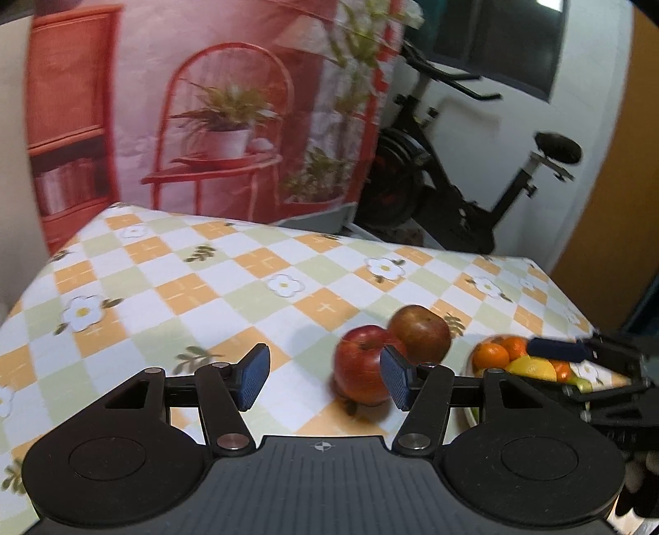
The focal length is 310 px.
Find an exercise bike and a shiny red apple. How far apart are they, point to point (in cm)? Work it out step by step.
Exercise bike: pixel (396, 196), depth ≈ 135.7 cm
Shiny red apple: pixel (358, 380), depth ≈ 22.0 cm
Difference across the image ≈ 54.8 cm
Depth difference = 135.7 - 22.0 = 113.7 cm
Distance = sqrt(difference across the image^2 + depth difference^2) = sqrt(54.8^2 + 113.7^2) = 126.2 cm
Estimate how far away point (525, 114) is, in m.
1.035
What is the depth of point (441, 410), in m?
0.073
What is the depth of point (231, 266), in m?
0.370
